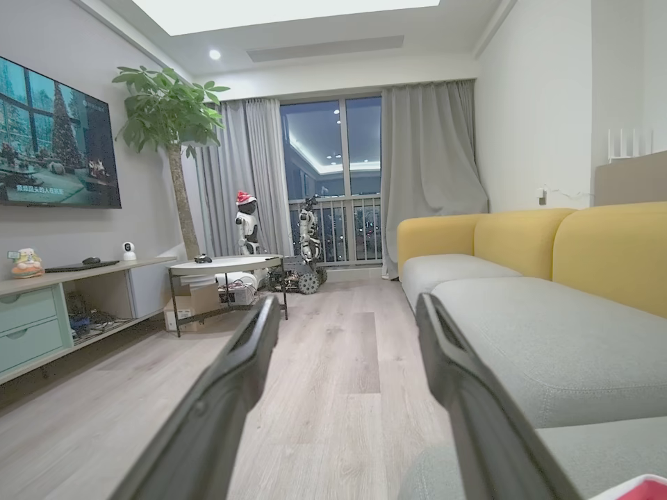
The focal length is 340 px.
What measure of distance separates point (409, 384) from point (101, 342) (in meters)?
2.11

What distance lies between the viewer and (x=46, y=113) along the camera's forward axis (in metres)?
2.11

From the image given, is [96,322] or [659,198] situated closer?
[659,198]

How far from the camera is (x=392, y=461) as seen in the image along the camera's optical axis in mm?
949

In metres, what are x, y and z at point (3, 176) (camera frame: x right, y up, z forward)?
(-1.726, 0.388, 1.807)

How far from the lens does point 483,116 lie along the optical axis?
3.36 meters

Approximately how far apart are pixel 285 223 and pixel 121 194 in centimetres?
165.5

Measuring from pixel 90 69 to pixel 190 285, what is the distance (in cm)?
181.5

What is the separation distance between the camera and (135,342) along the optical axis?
2.31 meters

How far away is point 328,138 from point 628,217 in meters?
3.39

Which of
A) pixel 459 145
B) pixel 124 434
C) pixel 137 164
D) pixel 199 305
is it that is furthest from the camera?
pixel 459 145

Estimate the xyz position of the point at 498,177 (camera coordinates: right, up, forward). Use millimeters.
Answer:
(1470, 645, 3024)

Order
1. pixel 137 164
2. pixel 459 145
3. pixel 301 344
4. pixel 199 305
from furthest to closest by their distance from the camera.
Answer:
1. pixel 459 145
2. pixel 137 164
3. pixel 199 305
4. pixel 301 344

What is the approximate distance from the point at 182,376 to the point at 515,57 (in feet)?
10.40

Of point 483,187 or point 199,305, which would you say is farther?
point 483,187

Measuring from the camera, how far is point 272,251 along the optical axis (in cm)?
391.5

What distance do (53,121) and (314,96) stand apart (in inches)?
100.08

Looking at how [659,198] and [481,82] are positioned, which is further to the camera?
[481,82]

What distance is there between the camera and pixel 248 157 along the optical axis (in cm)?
395.2

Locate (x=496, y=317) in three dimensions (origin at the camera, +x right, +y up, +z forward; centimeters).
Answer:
(48.2, -20.2, 100.6)

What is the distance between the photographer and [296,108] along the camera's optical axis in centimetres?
413.9

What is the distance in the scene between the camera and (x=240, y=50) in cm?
374.4

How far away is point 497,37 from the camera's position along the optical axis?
9.761 ft
